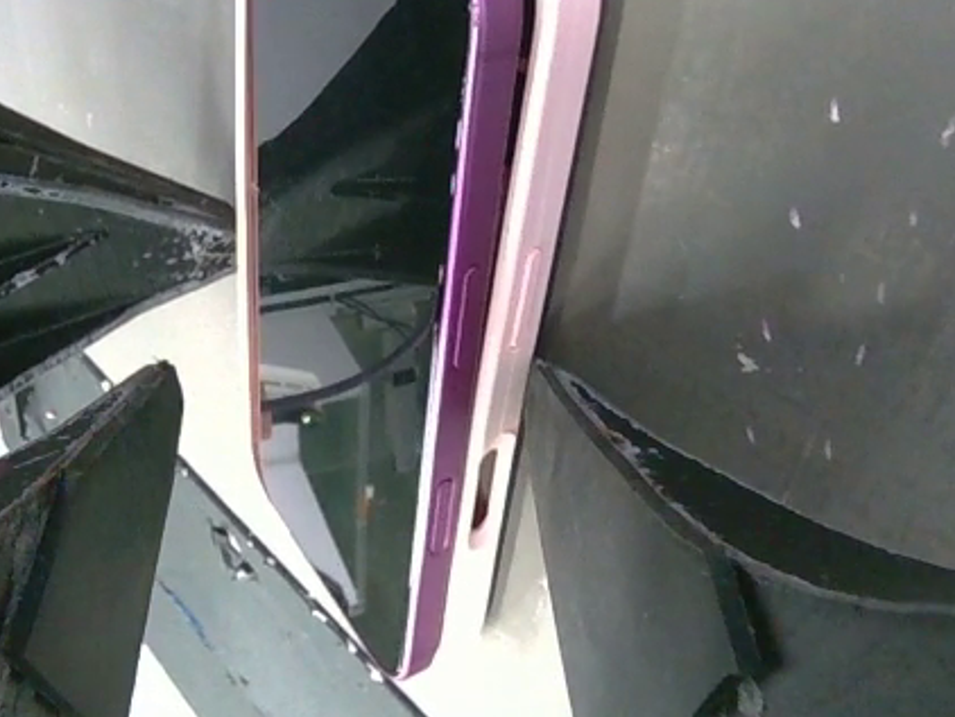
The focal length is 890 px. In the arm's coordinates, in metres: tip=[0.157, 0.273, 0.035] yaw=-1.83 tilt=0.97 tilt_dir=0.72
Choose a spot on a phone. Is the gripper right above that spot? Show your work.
Phone: at (342, 256)
Going straight down, the gripper lands at: (382, 371)
Gap right in the image ≈ -0.013 m
Gap up in the image ≈ 0.017 m
Image right, in the arm's axes = (cos(yaw), sin(yaw)) = (cos(-1.83), sin(-1.83)) = (-0.256, -0.967)
Image up, in the arm's axes = (-sin(yaw), cos(yaw)) = (0.967, -0.256)
Move = gap right · image right + gap up · image up = -0.013 · (-0.256, -0.967) + 0.017 · (0.967, -0.256) = (0.020, 0.008) m
Goal = tip + move = (0.157, 0.273) + (0.020, 0.008) = (0.177, 0.281) m
Distance to move = √(0.020² + 0.008²) = 0.022 m
Lined up (within 0.02 m)? 0.022 ≥ 0.02, so no
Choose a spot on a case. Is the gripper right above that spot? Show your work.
Case: at (553, 166)
Going straight down, the gripper lands at: (382, 371)
Gap right in the image ≈ 0.023 m
Gap up in the image ≈ 0.040 m
Image right, in the arm's axes = (cos(yaw), sin(yaw)) = (cos(-1.83), sin(-1.83)) = (-0.256, -0.967)
Image up, in the arm's axes = (-sin(yaw), cos(yaw)) = (0.967, -0.256)
Move = gap right · image right + gap up · image up = 0.023 · (-0.256, -0.967) + 0.040 · (0.967, -0.256) = (0.033, -0.032) m
Goal = tip + move = (0.157, 0.273) + (0.033, -0.032) = (0.190, 0.241) m
Distance to move = √(0.033² + (-0.032)²) = 0.046 m
Lined up (within 0.02 m)? 0.046 ≥ 0.02, so no
